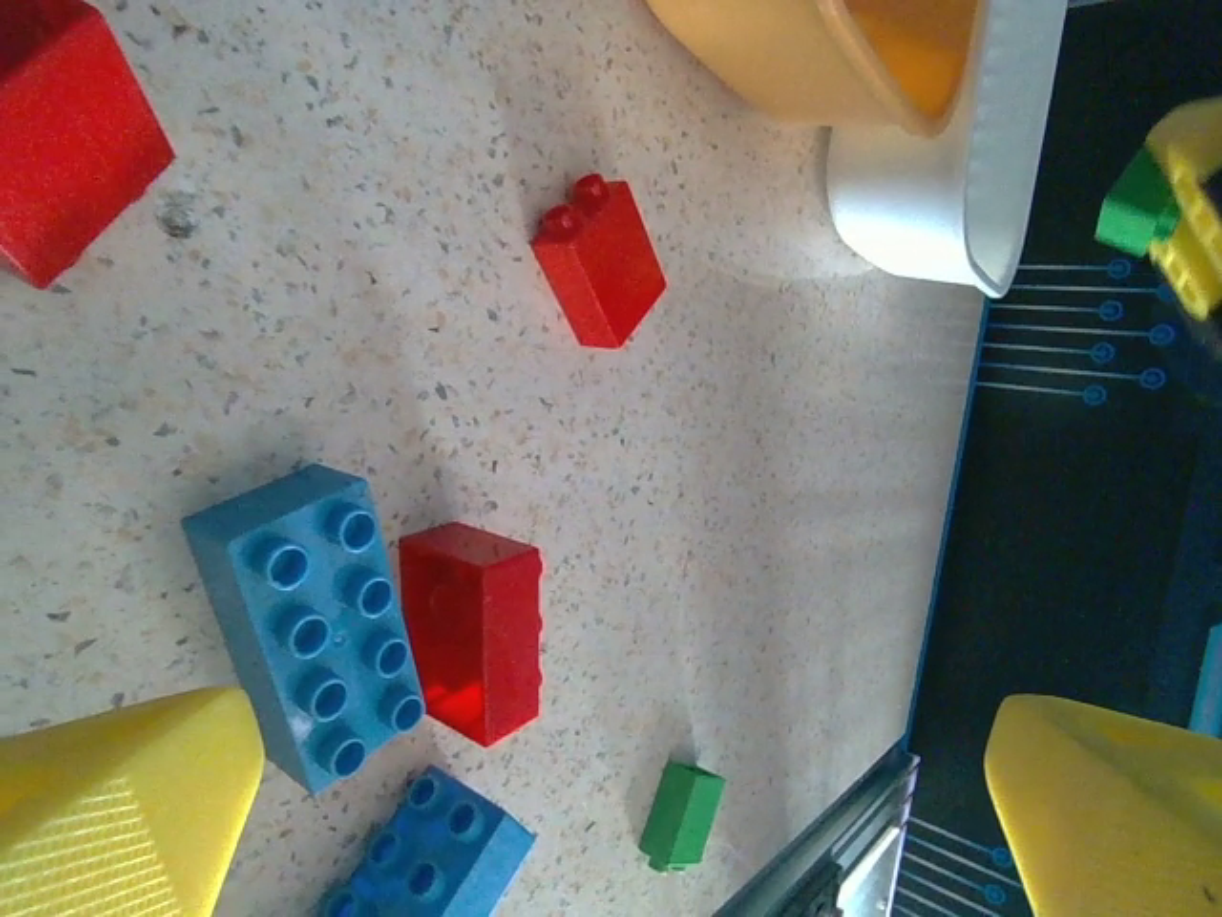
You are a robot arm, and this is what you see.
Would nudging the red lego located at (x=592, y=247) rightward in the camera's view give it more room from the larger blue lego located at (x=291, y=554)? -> yes
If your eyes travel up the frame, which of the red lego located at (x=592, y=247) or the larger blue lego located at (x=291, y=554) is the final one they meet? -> the red lego
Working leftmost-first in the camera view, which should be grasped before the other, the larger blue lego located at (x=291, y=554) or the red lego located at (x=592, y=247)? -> the larger blue lego
